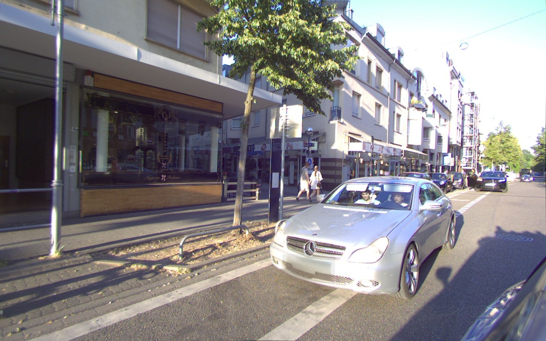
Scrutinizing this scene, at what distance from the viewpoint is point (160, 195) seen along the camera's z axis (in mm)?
8747

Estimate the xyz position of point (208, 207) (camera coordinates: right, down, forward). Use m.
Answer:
(-2.04, 1.29, 9.46)

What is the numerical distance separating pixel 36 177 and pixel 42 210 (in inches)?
133

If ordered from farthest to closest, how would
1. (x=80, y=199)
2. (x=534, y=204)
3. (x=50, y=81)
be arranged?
(x=534, y=204) > (x=80, y=199) > (x=50, y=81)

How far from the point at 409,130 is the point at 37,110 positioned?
29138 mm

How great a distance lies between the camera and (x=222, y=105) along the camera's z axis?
416 inches

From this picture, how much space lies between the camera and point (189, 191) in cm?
953

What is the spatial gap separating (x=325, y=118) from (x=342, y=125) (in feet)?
4.06

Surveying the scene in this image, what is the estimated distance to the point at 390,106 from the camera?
2386 centimetres

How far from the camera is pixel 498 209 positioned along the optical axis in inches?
428

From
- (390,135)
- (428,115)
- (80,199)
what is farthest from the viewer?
(428,115)

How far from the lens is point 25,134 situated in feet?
35.3

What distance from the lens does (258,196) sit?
39.4ft

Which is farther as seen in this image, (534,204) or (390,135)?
(390,135)

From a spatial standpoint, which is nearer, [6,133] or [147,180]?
[147,180]

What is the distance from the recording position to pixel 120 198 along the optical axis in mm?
7855

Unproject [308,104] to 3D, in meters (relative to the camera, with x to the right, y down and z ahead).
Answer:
(0.99, -1.52, 7.09)

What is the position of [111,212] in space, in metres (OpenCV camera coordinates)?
(-4.29, 1.18, 7.67)

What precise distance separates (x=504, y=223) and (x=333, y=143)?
10.4 m

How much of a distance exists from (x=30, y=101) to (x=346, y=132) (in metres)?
15.3

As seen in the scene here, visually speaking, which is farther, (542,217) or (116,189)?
(542,217)

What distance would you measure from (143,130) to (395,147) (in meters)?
17.7

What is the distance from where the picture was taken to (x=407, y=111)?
2753 cm
